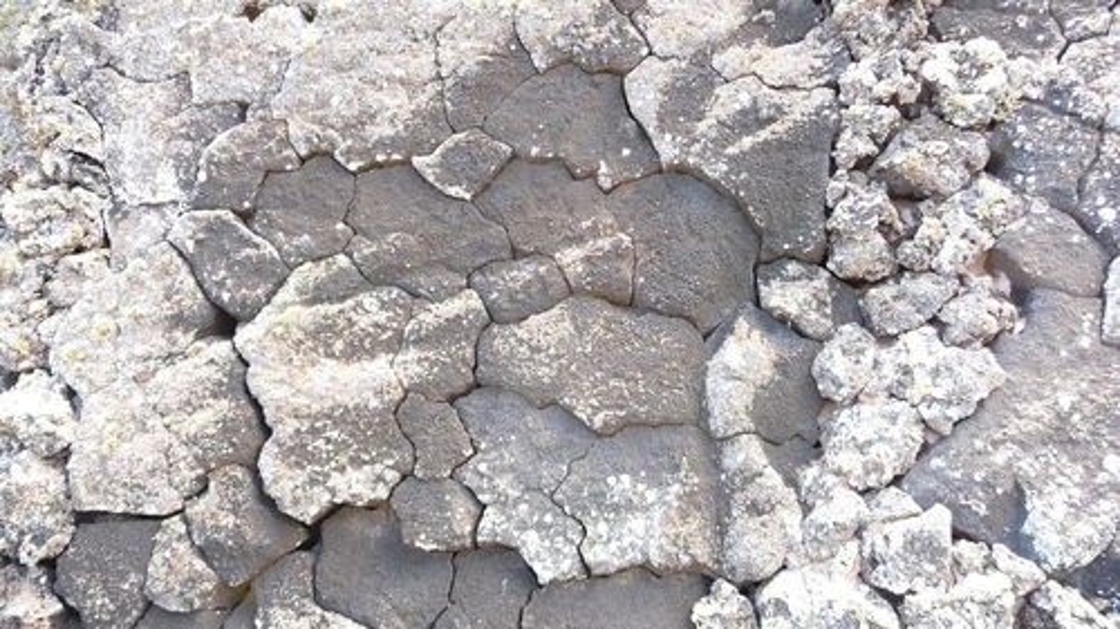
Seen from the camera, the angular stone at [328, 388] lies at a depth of 1.59 m.
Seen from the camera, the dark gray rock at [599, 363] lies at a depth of 1.61 m.
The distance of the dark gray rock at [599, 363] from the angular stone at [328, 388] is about 0.35 m.
